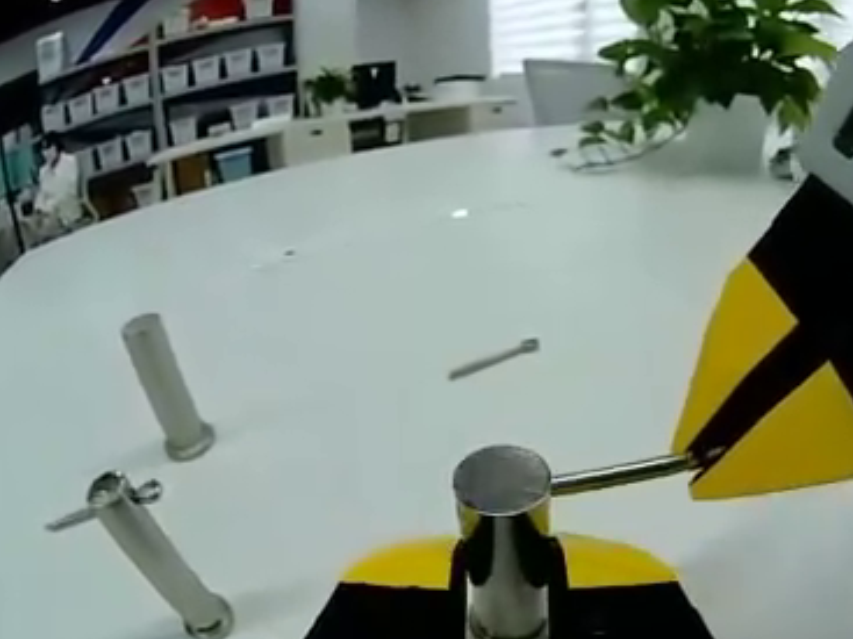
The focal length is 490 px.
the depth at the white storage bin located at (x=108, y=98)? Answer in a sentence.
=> The range from the camera to the white storage bin located at (x=108, y=98) is 132.2 inches.
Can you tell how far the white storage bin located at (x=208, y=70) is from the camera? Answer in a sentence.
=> Looking through the camera, the white storage bin located at (x=208, y=70) is about 151.0 inches away.
